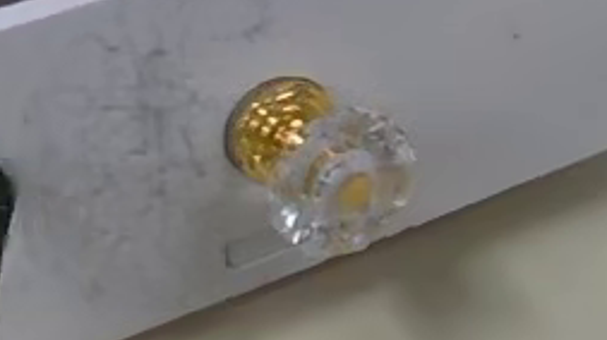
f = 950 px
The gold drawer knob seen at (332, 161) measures 2 centimeters across.
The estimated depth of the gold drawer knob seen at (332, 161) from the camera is 11 centimeters.
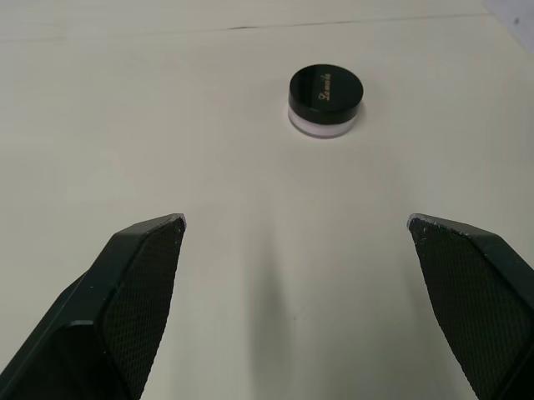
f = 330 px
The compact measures 5 centimeters across.
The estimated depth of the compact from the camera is 23 centimeters.
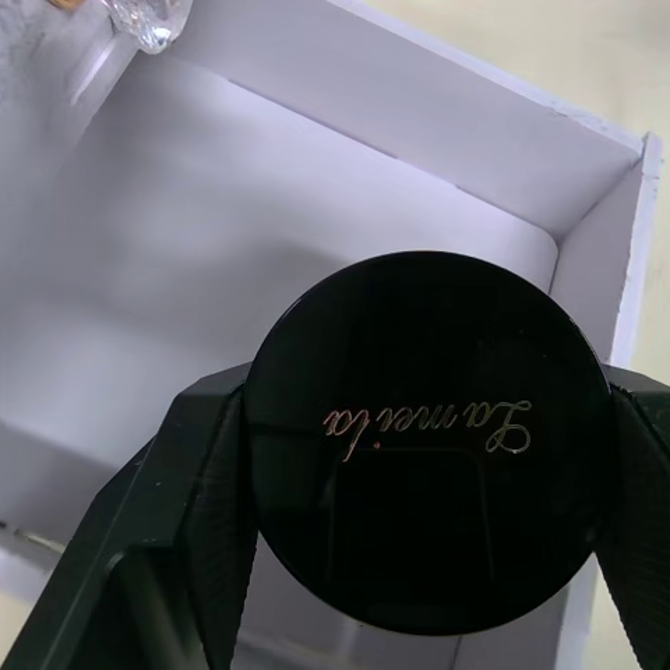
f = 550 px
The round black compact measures 5 centimeters across.
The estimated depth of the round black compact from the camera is 7 centimeters.
